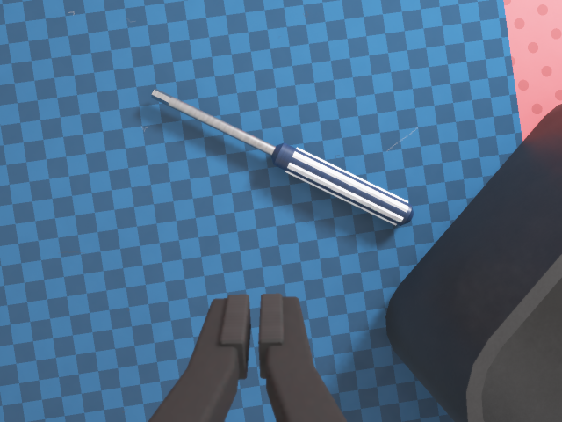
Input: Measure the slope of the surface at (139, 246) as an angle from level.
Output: 0 deg
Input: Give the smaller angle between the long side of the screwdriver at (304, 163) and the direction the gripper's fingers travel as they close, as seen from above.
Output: 27 deg
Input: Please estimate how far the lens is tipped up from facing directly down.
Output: 2 deg
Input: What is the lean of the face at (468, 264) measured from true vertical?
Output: 0 deg
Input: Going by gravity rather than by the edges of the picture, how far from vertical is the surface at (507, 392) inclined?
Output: 90 deg
